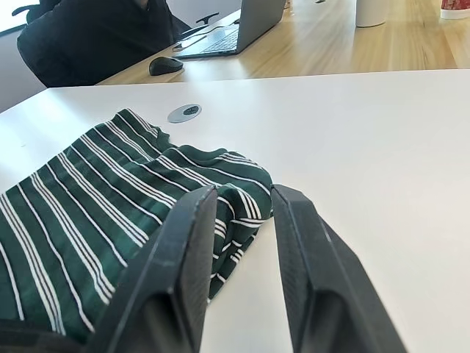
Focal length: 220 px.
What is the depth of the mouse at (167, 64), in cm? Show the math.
Physical size ≈ 9.5 cm
Endpoints: (148, 68), (182, 62)
Size in pixels = √((182 - 148)² + (68 - 62)²) = 35 px
Distance from the camera = focal length × physical size / size in pixels = 220 × 9.5 / 35 = 59.7 cm
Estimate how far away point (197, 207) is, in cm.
7.5
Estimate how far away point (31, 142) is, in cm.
44.7
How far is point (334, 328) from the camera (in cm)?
5.4
